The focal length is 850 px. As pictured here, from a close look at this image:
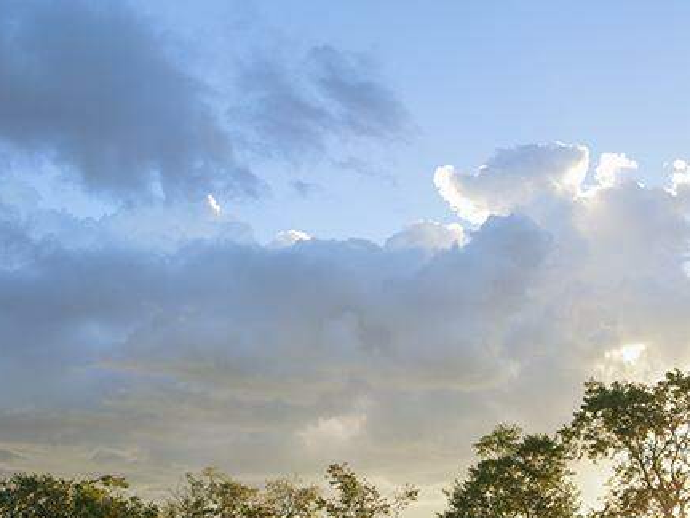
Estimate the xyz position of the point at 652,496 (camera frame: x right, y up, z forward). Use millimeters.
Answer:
(20965, -16185, 57098)

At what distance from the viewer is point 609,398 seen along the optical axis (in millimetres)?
59037

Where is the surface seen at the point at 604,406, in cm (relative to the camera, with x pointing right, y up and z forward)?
(1826, -1041, 5901)

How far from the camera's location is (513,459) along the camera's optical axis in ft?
221

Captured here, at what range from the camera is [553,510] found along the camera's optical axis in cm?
6623

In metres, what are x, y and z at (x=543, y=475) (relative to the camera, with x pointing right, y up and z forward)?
(15.70, -17.10, 66.33)

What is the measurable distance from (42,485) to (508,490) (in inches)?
1720

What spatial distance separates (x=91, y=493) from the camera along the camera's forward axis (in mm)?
79989

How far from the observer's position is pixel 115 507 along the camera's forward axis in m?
79.8

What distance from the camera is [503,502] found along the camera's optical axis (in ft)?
220

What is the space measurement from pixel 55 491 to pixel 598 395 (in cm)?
5120

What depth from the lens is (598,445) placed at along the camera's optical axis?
195 ft

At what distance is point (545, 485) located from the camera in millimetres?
66510

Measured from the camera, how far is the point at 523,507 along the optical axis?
219 ft
